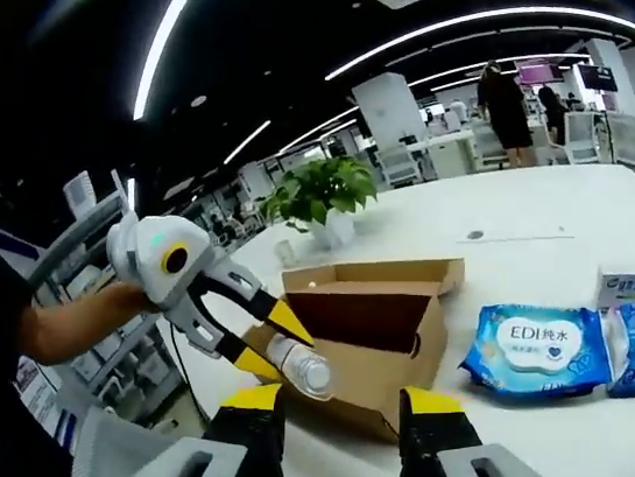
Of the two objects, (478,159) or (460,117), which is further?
(460,117)

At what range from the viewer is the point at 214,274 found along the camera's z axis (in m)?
0.216

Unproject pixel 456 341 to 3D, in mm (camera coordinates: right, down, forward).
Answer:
(187, 135, 274)

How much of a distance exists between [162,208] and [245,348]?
6.794 meters

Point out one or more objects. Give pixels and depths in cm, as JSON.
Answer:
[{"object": "wipes", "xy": [540, 349], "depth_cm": 15.9}]

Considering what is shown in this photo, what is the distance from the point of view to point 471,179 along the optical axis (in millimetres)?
865

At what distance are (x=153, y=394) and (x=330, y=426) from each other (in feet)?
7.838

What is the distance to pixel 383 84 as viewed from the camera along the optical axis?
4.738 meters

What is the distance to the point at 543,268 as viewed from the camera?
28.2 cm

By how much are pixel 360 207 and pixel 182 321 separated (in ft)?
3.588

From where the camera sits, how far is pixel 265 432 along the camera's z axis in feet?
0.193

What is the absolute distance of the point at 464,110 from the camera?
14.038ft

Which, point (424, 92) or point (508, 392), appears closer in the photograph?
point (508, 392)

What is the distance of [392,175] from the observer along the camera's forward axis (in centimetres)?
328.2

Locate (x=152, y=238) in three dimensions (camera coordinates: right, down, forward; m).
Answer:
(-0.132, -0.005, 0.165)

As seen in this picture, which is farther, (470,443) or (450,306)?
(450,306)

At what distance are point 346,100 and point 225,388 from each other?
635.1 centimetres

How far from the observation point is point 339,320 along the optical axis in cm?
38.5
